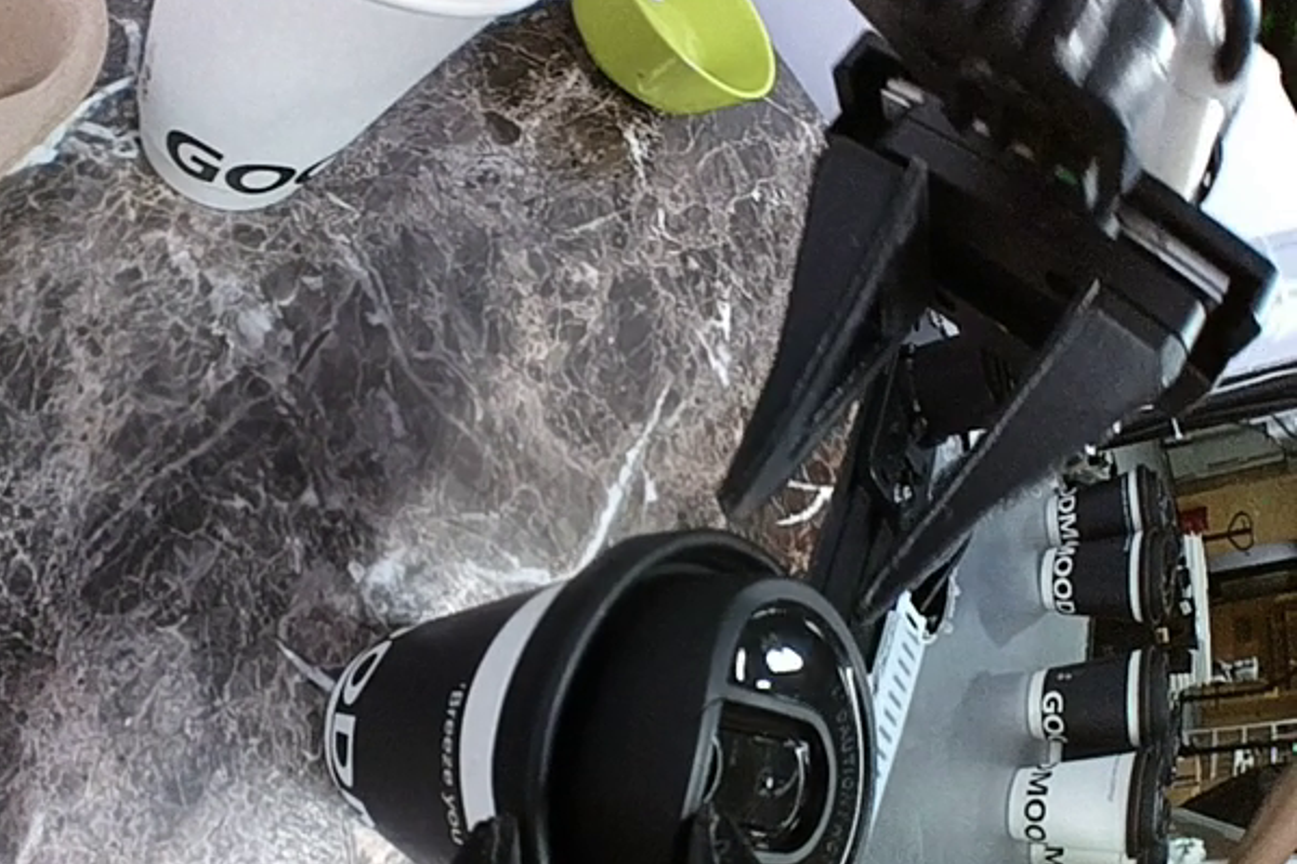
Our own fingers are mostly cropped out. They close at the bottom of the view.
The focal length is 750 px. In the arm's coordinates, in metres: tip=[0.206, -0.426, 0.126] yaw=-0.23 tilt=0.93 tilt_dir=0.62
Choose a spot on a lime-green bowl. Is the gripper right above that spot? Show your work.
Lime-green bowl: at (670, 53)
Where the gripper would land: (604, 849)
Offset right in the image: about 0.113 m
Offset up in the image: about 0.256 m
Image right, in the arm's axes = (cos(yaw), sin(yaw)) = (cos(-0.23), sin(-0.23)) = (0.974, -0.228)
Image up, in the arm's axes = (-sin(yaw), cos(yaw)) = (0.228, 0.974)
Move = offset right * image right + offset up * image up = 0.113 * (0.974, -0.228) + 0.256 * (0.228, 0.974) = (0.168, 0.224) m
Goal = tip + move = (0.206, -0.426) + (0.168, 0.224) = (0.374, -0.202) m
Length of the move = sqrt(0.168^2 + 0.224^2) = 0.280 m
Lined up (within 0.02 m)? 0.280 >= 0.02, so no
